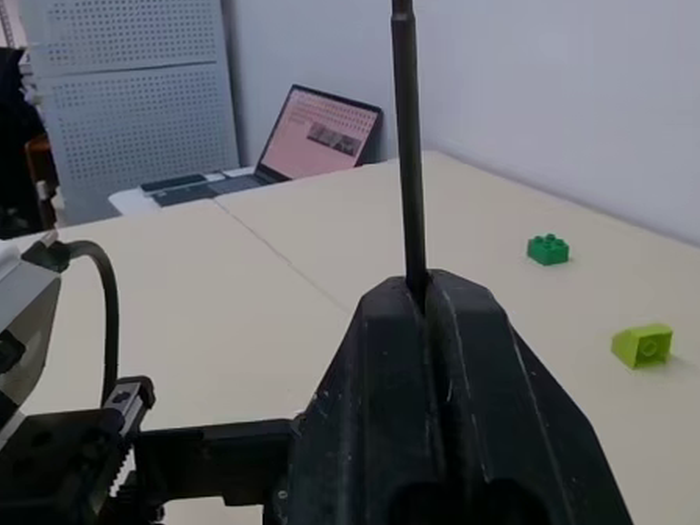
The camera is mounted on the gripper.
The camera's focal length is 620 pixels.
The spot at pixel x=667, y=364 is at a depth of 18 inches.
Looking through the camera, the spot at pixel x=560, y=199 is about 31 inches away.
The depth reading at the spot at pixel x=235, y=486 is 7 inches.
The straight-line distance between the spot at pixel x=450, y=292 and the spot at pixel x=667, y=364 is 18 inches.
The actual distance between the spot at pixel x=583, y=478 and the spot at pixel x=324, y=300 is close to 20 inches.
